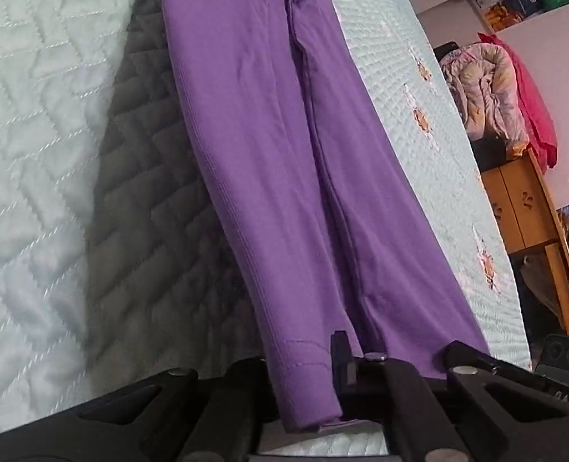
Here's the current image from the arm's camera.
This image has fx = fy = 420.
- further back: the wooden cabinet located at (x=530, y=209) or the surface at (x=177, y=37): the wooden cabinet located at (x=530, y=209)
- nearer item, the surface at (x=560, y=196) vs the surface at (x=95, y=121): the surface at (x=95, y=121)
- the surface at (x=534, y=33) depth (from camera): 2.22 meters
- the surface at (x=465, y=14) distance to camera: 2.53 meters
